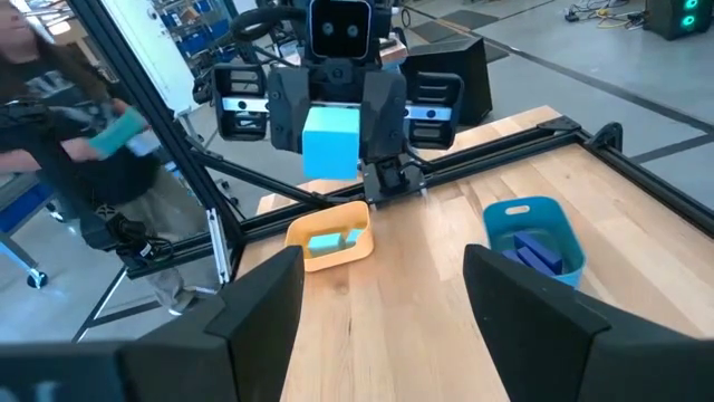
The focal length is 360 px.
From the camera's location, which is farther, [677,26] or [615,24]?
[615,24]

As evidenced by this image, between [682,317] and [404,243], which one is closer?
[682,317]

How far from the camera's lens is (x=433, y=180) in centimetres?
73.4

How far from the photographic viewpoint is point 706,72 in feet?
7.502

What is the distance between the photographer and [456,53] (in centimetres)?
236.7

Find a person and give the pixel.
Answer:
(67, 146)

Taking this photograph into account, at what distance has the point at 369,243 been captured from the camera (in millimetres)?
628

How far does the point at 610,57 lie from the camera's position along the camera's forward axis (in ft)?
9.444

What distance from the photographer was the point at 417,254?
597 mm

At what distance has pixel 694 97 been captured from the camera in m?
2.106

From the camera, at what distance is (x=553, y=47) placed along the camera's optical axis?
11.233 feet

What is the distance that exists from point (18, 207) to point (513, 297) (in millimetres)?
3803

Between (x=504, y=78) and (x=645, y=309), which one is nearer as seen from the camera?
(x=645, y=309)

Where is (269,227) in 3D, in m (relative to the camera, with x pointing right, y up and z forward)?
(-0.188, -0.062, 0.784)

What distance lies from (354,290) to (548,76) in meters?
3.080

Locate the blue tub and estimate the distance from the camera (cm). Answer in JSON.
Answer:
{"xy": [538, 233], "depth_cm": 53.6}

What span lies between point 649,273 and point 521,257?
146 millimetres

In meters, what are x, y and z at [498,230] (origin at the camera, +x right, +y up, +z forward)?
(0.218, -0.049, 0.554)

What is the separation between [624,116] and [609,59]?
3.233ft
